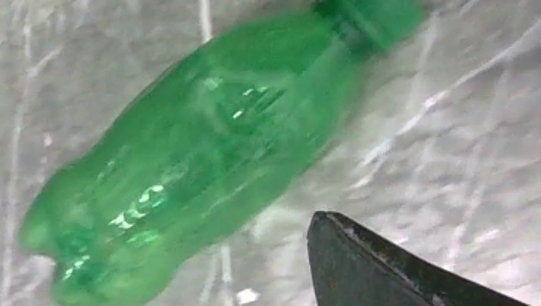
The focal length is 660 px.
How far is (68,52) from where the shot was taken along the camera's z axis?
11.93 inches

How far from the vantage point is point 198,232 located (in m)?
0.227

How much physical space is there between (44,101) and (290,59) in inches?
6.15

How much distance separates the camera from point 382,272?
109mm

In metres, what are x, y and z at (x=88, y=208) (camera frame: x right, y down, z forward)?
(-0.064, 0.020, 0.222)

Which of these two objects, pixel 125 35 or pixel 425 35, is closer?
pixel 425 35

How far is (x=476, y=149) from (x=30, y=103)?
0.690 ft

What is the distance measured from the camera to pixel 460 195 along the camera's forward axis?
22.9cm

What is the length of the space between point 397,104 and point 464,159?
0.092 ft

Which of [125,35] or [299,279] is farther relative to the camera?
[125,35]

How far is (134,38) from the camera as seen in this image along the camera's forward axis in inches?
11.18

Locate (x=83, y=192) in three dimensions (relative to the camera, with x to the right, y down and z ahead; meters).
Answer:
(-0.066, 0.014, 0.223)

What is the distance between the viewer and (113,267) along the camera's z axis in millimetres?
229

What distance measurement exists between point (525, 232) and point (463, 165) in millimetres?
27

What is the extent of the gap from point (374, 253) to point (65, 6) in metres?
0.235

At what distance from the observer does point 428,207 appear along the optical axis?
0.767 ft

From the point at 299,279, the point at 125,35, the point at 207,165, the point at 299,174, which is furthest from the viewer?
the point at 125,35

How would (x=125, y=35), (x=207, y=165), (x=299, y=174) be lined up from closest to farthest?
1. (x=207, y=165)
2. (x=299, y=174)
3. (x=125, y=35)

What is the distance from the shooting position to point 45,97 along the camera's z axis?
0.314 metres

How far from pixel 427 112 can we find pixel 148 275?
0.111 metres

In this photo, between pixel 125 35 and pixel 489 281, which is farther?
pixel 125 35

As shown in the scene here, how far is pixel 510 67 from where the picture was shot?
0.218 meters

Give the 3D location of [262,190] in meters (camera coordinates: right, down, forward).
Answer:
(-0.003, 0.013, 0.223)
